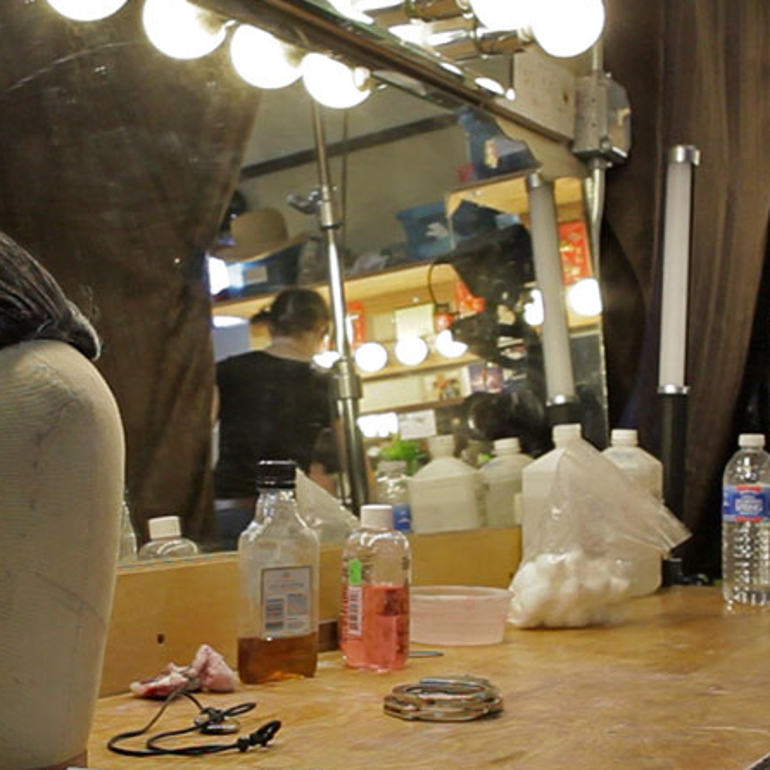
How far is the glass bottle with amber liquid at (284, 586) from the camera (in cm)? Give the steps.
Edge pixels: (279, 460), (278, 681)
Physical size ≈ 20.4 cm
Apparent size = √((279 - 278)² + (681 - 460)²) = 221 px
Focal length ≈ 1100 px
Depth = focal length × physical size / apparent size = 1100 × 20.4 / 221 = 101.5 cm
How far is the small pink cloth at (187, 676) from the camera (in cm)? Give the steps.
Edge pixels: (130, 686), (238, 674)
Physical size ≈ 9.5 cm
Apparent size = √((238 - 130)² + (686 - 674)²) = 109 px
Depth = focal length × physical size / apparent size = 1100 × 9.5 / 109 = 95.9 cm
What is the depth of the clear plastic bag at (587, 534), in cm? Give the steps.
Edge pixels: (581, 438), (581, 627)
Physical size ≈ 24.0 cm
Apparent size = 627 - 438 = 189 px
Depth = focal length × physical size / apparent size = 1100 × 24.0 / 189 = 139.7 cm
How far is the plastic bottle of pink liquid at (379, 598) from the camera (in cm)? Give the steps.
Edge pixels: (377, 503), (373, 671)
Physical size ≈ 16.4 cm
Apparent size = √((377 - 373)² + (671 - 503)²) = 168 px
Depth = focal length × physical size / apparent size = 1100 × 16.4 / 168 = 107.4 cm
